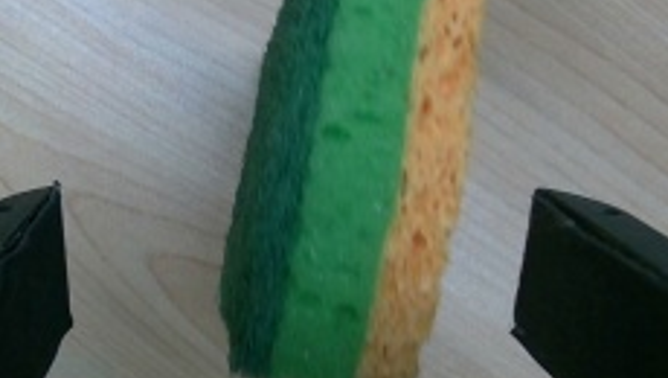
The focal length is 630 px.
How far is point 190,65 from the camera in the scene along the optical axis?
7.08 inches

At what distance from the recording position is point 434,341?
189 mm

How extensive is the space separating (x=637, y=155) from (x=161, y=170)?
144 millimetres

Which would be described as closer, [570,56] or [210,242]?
[210,242]

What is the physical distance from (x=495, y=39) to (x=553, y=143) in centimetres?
3.6

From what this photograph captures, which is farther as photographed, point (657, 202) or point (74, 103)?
point (657, 202)

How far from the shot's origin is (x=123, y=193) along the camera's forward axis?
6.82 inches

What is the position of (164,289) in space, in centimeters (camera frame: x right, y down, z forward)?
(-4.8, 2.8, 17.4)

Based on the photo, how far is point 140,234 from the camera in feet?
0.569

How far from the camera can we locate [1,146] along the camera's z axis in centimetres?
16.7

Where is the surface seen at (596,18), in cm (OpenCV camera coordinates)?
(7.9, -5.2, 20.7)

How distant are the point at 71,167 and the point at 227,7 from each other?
65mm

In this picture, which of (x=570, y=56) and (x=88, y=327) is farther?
(x=570, y=56)

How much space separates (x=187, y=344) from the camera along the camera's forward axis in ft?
0.571

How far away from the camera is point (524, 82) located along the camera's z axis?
0.201m

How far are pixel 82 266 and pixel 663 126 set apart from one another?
0.179 meters

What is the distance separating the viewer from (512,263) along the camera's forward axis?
196mm
